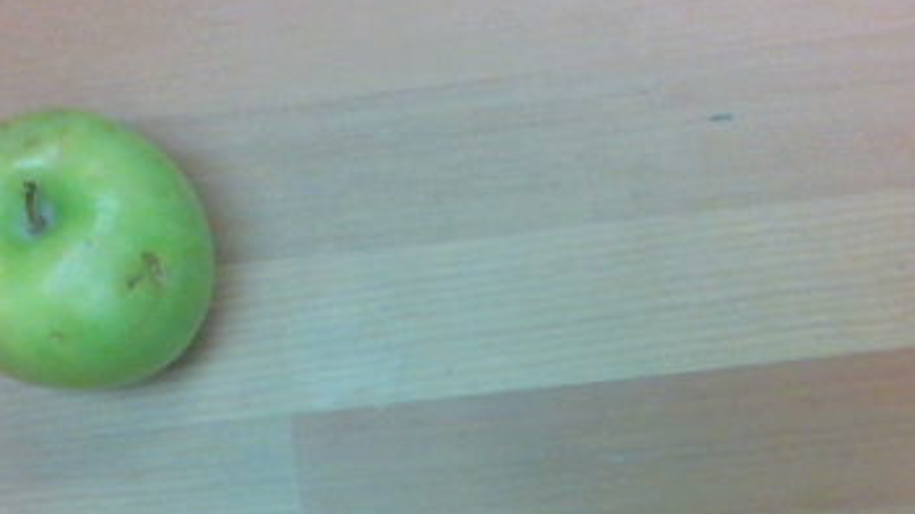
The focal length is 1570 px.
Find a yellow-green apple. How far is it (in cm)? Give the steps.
Position in the image: (74, 247)
Edge pixels: (72, 110), (72, 388)
Size in pixels = 388 - 110 = 278 px
Physical size ≈ 6.6 cm
Depth = focal length × physical size / size in pixels = 1570 × 6.6 / 278 = 37.3 cm
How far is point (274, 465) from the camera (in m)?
0.41
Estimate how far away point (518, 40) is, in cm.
40.7
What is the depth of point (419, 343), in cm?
40.6
